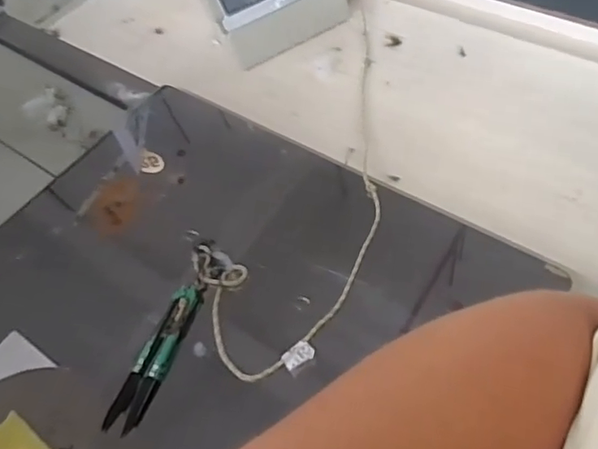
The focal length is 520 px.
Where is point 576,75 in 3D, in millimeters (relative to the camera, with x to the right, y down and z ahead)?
(295, -157, 498)

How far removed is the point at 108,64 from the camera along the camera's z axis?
24.42 inches

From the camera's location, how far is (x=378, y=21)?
590 millimetres

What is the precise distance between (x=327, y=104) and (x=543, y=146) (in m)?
0.22

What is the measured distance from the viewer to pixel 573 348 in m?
0.25

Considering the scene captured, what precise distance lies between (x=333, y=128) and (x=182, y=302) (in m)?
0.22

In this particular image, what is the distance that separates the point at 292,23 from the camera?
1.872 feet

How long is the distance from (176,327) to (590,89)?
0.45 m

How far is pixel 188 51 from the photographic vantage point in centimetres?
62.0

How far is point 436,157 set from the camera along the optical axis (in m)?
0.49

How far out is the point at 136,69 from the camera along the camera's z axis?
60.5 centimetres

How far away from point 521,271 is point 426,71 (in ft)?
0.83

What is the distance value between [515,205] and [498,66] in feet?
0.58

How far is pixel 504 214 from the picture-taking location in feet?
1.46

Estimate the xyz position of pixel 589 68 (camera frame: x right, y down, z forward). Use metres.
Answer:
(0.313, -0.166, 0.501)

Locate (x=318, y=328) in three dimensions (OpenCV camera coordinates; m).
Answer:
(0.018, 0.073, 0.410)

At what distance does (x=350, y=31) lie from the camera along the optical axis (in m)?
0.59

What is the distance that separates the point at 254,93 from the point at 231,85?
0.089 feet
